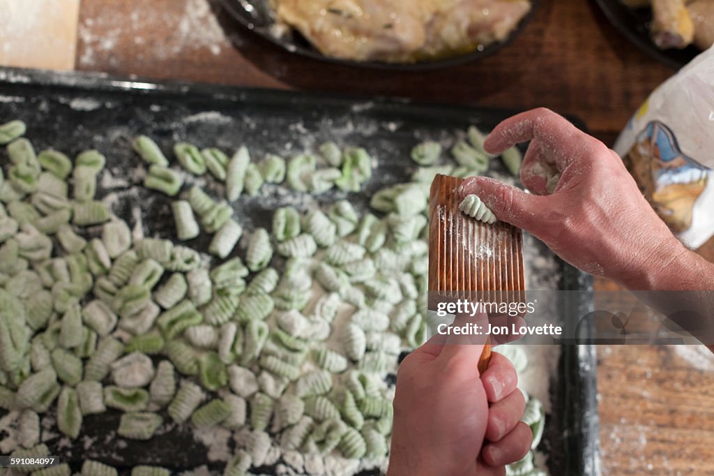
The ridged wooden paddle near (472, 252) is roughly 6.7 centimetres across.
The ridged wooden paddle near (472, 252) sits 61.3 centimetres from the camera.
